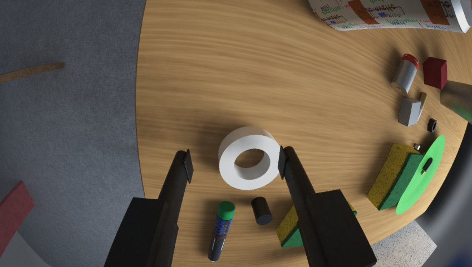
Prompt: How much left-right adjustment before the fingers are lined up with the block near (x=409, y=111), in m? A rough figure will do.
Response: Should be 0.24 m to the right.

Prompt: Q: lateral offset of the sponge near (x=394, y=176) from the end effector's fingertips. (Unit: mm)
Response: Looks like 239 mm to the right.

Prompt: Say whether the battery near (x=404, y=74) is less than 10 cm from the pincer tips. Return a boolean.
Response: false

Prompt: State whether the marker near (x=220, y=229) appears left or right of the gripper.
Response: The answer is left.

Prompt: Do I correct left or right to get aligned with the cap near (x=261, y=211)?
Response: Right!

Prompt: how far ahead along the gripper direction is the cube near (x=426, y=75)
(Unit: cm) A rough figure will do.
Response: I'd say 7 cm.

